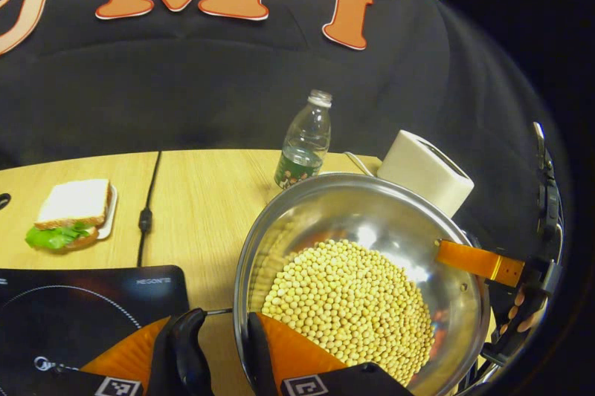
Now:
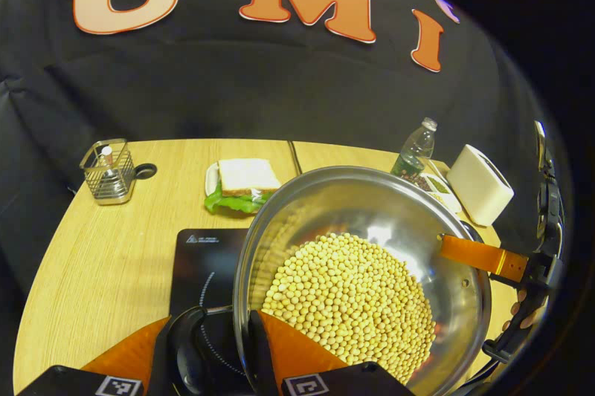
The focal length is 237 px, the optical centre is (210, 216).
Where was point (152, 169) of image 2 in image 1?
[8, 198]
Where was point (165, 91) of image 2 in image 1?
[34, 111]
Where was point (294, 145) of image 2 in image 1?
[163, 156]
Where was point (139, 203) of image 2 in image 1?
out of view
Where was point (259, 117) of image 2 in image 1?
[129, 127]
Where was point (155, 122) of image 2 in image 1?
[31, 145]
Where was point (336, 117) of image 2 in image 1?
[225, 116]
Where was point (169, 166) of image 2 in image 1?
[24, 195]
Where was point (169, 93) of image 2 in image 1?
[38, 113]
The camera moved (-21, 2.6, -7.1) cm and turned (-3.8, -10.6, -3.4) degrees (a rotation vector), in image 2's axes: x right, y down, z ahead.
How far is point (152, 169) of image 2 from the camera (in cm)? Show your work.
Same point in image 1: (8, 198)
Lens distortion: too large to triangulate
Estimated depth ≈ 49.1 cm
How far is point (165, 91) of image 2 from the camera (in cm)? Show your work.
Same point in image 1: (34, 111)
Lens distortion: too large to triangulate
Estimated depth ≈ 51.8 cm
